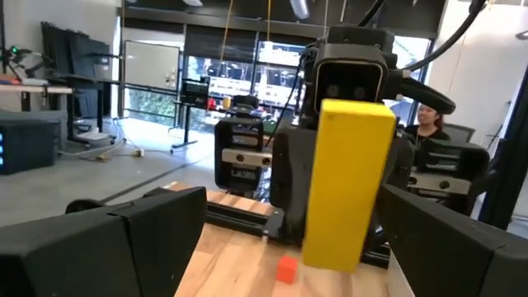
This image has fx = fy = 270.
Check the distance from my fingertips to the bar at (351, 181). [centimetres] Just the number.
2.4
